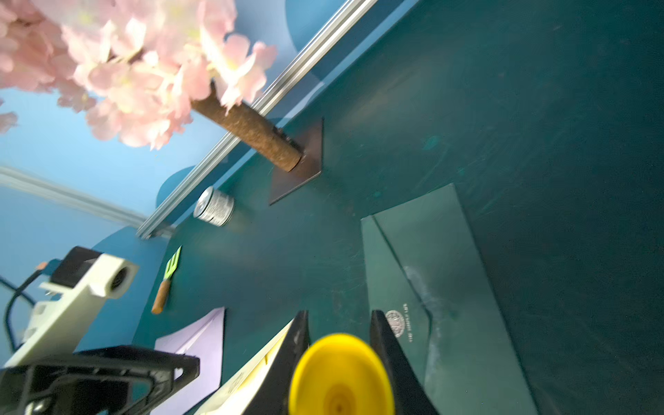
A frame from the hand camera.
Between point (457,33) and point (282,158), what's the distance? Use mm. 333
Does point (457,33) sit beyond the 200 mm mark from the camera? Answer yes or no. Yes
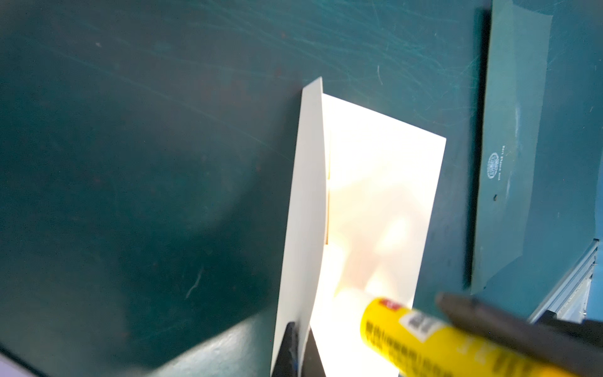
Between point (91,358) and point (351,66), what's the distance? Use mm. 162
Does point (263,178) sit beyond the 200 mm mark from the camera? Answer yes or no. No
